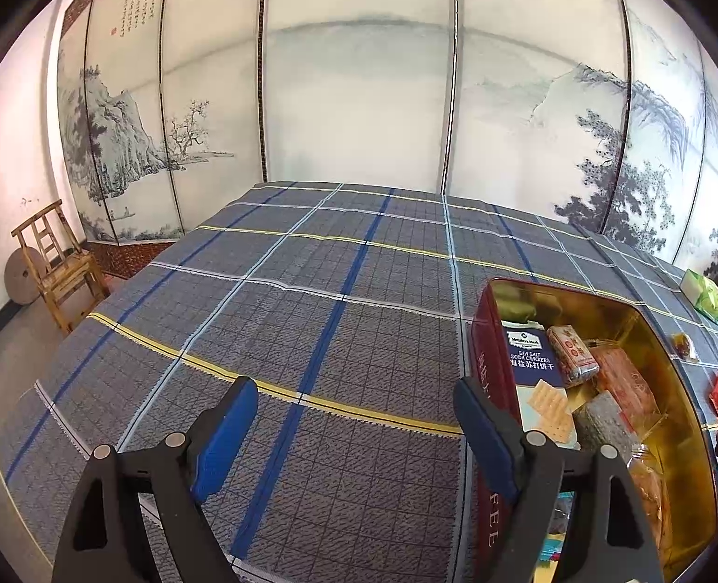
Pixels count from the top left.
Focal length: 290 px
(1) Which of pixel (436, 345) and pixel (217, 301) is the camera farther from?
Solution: pixel (217, 301)
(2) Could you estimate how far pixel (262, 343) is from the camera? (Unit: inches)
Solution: 8.1
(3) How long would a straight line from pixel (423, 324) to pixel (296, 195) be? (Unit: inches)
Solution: 15.4
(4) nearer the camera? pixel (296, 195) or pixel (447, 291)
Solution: pixel (447, 291)
